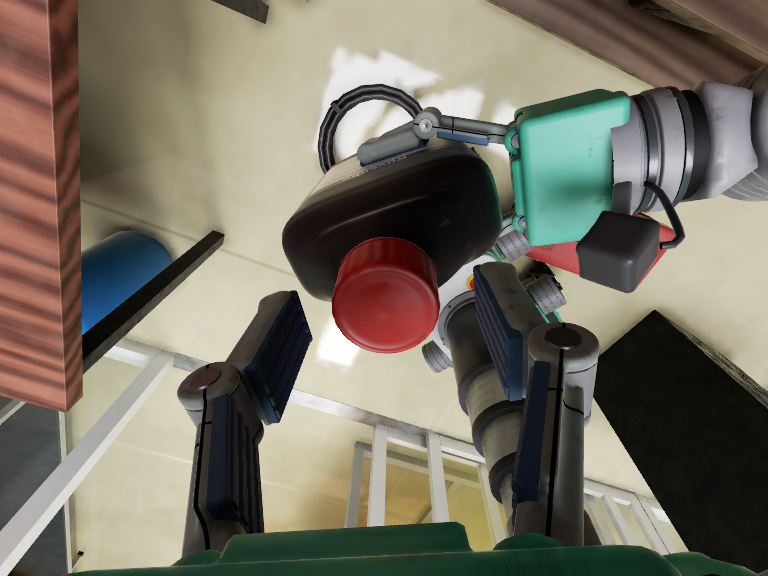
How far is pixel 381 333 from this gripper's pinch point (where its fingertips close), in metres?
0.010

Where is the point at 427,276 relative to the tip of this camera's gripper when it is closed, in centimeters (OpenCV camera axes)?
(1.4, -1.4, -0.1)

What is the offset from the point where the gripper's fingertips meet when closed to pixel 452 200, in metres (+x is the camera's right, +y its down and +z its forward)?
(0.029, -0.049, 0.034)

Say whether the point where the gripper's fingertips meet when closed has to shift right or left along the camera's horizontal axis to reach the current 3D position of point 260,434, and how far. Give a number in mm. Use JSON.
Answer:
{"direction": "left", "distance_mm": 36}

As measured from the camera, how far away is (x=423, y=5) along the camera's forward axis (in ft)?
2.983

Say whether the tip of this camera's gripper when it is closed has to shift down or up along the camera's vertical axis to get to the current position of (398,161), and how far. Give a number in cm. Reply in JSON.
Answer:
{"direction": "up", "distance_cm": 8.1}

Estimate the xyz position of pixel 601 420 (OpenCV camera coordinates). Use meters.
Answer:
(0.933, 0.569, 1.584)

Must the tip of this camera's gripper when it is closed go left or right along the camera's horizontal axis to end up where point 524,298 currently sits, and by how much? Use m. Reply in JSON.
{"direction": "right", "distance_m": 0.038}

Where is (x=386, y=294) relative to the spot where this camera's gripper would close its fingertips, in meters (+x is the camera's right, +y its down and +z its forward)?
(0.000, -0.008, -0.001)

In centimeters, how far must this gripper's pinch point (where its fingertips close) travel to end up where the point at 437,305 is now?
1.8

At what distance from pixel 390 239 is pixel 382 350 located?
41mm

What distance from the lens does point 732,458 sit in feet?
3.016

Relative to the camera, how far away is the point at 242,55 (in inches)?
38.28

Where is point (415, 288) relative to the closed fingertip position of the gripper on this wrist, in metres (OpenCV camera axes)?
(0.010, -0.010, -0.002)

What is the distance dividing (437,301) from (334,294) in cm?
3.6

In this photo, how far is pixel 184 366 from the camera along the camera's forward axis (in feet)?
4.932

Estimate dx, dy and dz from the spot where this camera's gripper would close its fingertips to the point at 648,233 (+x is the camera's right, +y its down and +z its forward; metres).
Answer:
(0.102, -0.032, 0.017)

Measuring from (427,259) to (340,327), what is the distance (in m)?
0.041

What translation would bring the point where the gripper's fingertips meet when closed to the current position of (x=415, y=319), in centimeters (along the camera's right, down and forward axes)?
(1.0, 0.1, 0.4)

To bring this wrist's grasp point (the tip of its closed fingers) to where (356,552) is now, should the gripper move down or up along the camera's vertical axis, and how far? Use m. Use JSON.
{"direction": "down", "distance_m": 0.021}
